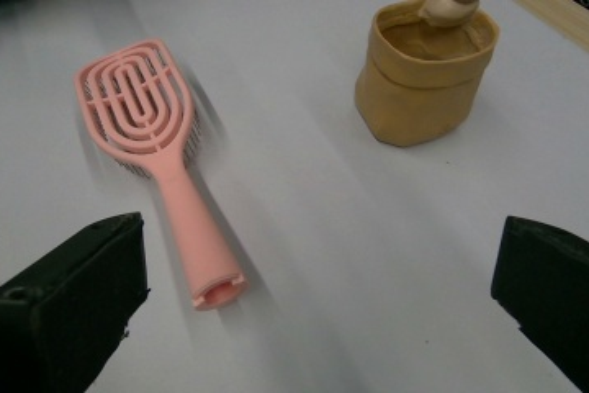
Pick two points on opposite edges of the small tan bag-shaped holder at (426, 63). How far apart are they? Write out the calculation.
True size ≈ 7.3 cm
Edge pixels: (367, 59), (476, 88)
Apparent size = √((476 - 367)² + (88 - 59)²) = 113 px
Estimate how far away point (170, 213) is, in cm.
21.2
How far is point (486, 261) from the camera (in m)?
0.22
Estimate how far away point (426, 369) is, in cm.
19.1
